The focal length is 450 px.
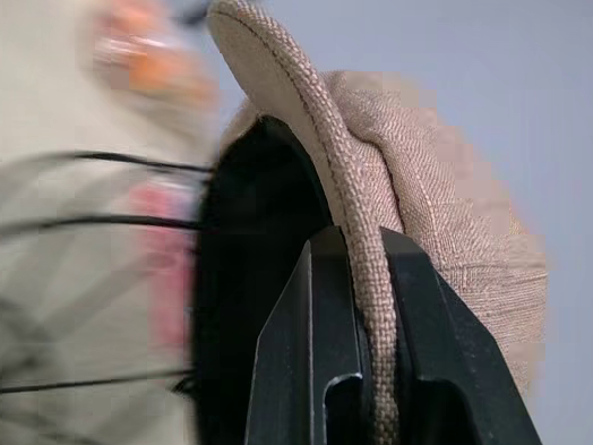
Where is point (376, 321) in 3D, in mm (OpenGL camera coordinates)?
(11, -14, -64)

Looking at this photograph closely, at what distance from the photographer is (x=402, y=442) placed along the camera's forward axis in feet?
0.201

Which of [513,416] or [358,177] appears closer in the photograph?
[513,416]

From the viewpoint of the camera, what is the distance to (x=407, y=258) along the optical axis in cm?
7.5

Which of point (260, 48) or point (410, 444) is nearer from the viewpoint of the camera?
point (410, 444)

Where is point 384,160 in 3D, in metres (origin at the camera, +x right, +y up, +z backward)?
(0.022, 0.016, -0.111)

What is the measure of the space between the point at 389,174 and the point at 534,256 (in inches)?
1.71

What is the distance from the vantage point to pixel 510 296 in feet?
0.354

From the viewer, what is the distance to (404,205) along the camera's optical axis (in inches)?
4.09

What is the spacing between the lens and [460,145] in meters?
0.127

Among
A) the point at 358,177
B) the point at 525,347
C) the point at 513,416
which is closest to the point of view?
the point at 513,416

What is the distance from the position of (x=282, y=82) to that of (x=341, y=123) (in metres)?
0.022

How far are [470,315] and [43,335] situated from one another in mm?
330

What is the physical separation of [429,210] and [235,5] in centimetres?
6.5

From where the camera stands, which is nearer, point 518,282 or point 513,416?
point 513,416

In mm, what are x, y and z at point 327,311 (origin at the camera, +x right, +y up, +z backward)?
(4, -13, -65)

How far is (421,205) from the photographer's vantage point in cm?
10.4

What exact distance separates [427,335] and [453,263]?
45 mm

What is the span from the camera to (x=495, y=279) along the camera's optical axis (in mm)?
106

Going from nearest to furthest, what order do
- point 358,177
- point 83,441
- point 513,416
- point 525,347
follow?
point 513,416
point 358,177
point 525,347
point 83,441

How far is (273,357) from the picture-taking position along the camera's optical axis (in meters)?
0.060

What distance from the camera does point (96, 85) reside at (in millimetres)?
484

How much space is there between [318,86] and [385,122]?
0.031m
